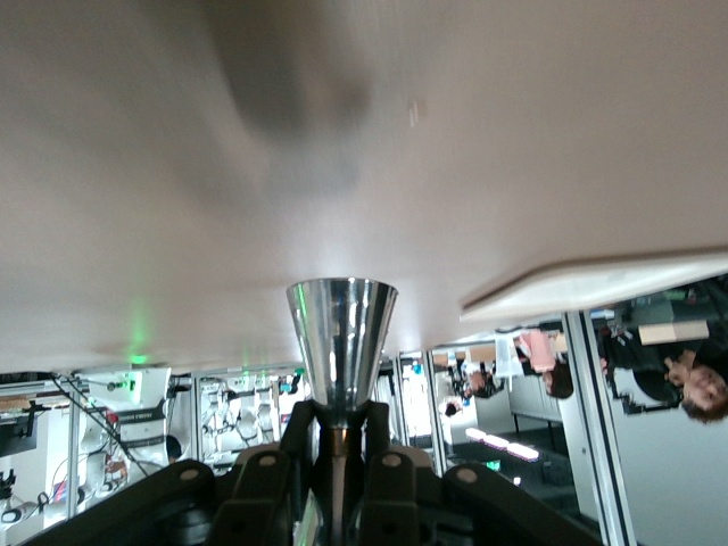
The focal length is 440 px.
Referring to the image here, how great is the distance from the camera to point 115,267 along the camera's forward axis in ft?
0.91

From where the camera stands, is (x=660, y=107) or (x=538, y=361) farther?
(x=538, y=361)

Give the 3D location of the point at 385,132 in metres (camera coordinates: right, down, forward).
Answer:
(0.006, -0.050, 0.152)

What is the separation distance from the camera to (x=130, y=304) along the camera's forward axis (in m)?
0.39

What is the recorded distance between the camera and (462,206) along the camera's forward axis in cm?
23.2

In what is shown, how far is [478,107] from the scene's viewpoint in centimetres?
14.4

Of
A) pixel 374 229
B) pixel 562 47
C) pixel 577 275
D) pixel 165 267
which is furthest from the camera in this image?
pixel 577 275

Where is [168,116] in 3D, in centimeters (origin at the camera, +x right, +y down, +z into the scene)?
(-6.0, -4.8, 13.2)

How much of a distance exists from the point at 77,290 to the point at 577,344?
31.34 inches

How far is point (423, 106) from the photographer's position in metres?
0.14

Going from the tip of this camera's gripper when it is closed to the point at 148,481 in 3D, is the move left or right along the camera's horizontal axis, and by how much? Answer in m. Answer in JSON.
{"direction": "left", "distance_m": 0.043}

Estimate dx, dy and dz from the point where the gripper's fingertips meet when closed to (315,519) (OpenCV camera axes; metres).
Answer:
(-0.005, 0.009, -0.034)

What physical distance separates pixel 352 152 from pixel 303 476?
4.39 inches

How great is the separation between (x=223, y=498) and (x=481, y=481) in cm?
6.4

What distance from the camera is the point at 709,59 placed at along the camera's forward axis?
13.1cm

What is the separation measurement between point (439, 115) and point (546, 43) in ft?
0.13

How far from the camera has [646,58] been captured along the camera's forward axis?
0.419 feet

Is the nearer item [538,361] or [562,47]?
[562,47]

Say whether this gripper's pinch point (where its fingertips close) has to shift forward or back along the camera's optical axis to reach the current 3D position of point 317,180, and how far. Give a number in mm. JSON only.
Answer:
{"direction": "forward", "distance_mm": 20}

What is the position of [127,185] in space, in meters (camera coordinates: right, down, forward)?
(-0.093, -0.036, 0.171)

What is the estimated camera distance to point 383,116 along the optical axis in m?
0.14

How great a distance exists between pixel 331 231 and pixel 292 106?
0.12 m

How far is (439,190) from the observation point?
208 mm

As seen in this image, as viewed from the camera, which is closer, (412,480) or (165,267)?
(412,480)

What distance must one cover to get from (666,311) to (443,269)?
0.59 meters

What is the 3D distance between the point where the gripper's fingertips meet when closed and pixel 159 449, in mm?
1220

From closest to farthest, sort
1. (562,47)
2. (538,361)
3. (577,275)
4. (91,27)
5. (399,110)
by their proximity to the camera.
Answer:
(91,27) < (562,47) < (399,110) < (577,275) < (538,361)
